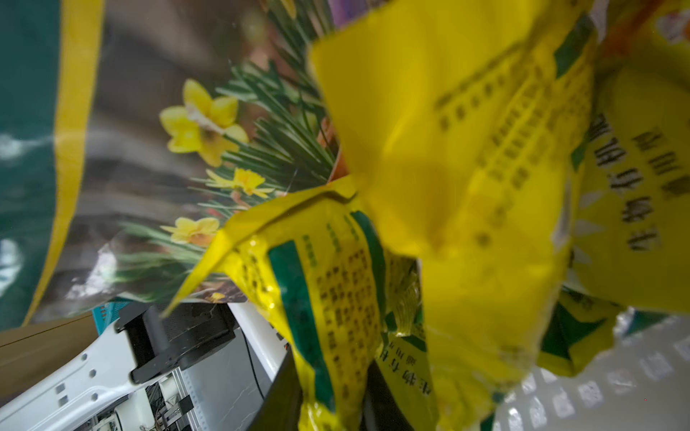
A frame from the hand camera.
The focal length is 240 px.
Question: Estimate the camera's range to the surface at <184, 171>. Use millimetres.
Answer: 76 mm

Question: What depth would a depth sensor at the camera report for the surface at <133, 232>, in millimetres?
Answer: 83 mm

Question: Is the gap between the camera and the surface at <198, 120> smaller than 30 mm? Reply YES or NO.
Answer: NO

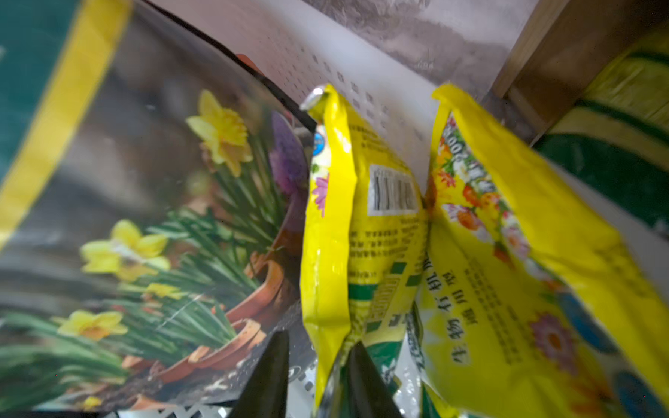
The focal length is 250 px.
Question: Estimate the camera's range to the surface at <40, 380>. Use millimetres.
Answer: 98 mm

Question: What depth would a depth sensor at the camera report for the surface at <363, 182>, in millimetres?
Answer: 76 mm

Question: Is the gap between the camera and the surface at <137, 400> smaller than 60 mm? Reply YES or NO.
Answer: NO

